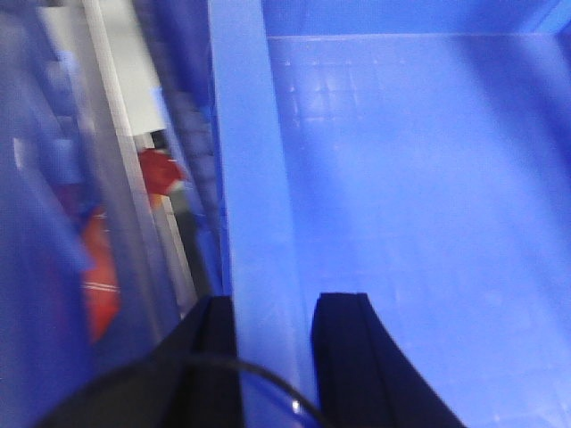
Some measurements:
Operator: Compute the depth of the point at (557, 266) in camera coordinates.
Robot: 0.288 m
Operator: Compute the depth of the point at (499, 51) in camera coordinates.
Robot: 0.348 m
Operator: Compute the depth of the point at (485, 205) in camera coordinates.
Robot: 0.293 m
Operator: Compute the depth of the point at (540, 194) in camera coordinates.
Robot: 0.306 m
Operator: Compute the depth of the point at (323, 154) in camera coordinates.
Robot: 0.297 m
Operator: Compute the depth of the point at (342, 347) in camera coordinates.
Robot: 0.086 m
